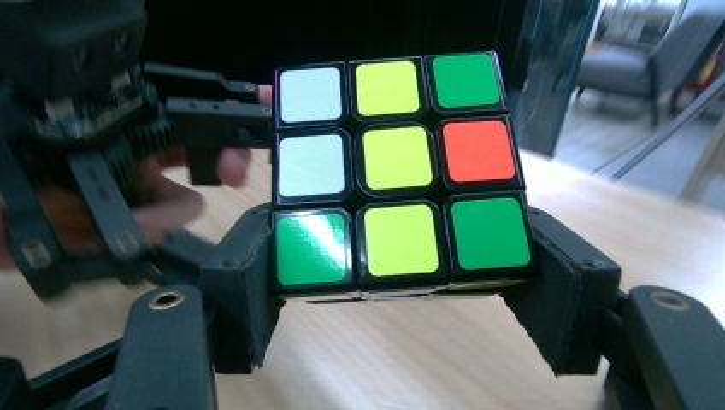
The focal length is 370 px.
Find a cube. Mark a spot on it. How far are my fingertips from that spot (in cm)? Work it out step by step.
Where the fingertips would meet: pixel (390, 226), depth ≈ 11.2 cm
Cube: pixel (397, 166), depth ≈ 8.7 cm
Ahead = object depth − fingertip depth = 8.7 − 11.2 = -2.5 cm
Right of the fingertips ≈ 0.0 cm
Down from the fingertips ≈ -1.6 cm
Straight-line distance = √(ahead² + right² + down²) = √((-2.5)² + 0.0² + (-1.6)²) = 3.0 cm
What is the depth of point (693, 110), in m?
1.29
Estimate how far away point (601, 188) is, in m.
0.41
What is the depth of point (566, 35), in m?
1.54
